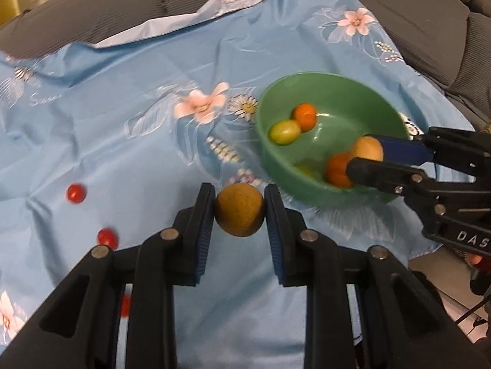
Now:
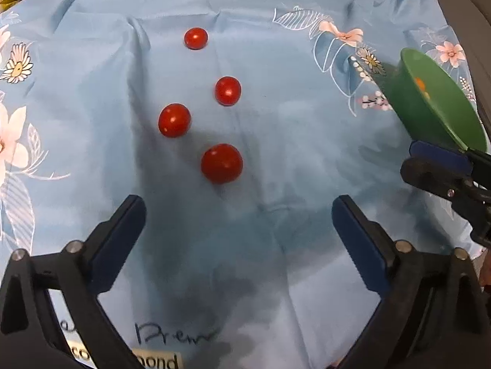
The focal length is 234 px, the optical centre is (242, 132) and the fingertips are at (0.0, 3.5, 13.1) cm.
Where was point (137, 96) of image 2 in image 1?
[54, 271]
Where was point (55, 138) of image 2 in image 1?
[31, 307]
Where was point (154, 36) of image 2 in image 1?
[50, 203]
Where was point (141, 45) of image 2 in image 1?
[43, 219]
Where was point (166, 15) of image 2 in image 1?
[48, 182]
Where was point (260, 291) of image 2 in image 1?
out of view
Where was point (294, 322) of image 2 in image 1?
out of view
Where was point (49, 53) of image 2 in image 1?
out of view
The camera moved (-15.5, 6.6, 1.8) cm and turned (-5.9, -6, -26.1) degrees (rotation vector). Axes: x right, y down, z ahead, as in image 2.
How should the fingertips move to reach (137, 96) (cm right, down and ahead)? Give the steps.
Same point in image 1: (54, 271)
Lens distortion: too large to triangulate
Estimated depth ≈ 18.5 cm
Right of the camera ≈ -9.0 cm
Down from the camera ≈ -3.0 cm
Offset = (right, down, depth) − fingertips = (-9.0, -3.0, 18.5) − (0.0, 3.5, 13.1) = (-9.0, -6.5, 5.4) cm
If I closed now, would that point be between the fingertips? no
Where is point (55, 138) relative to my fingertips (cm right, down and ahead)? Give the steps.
Same point in image 1: (31, 307)
Lens distortion: too large to triangulate
Estimated depth ≈ 16.0 cm
Right of the camera ≈ -16.8 cm
Down from the camera ≈ 0.6 cm
Offset = (right, down, depth) − fingertips = (-16.8, 0.6, 16.0) − (0.0, 3.5, 13.1) = (-16.8, -2.9, 2.9) cm
If I closed now, would that point be between the fingertips? no
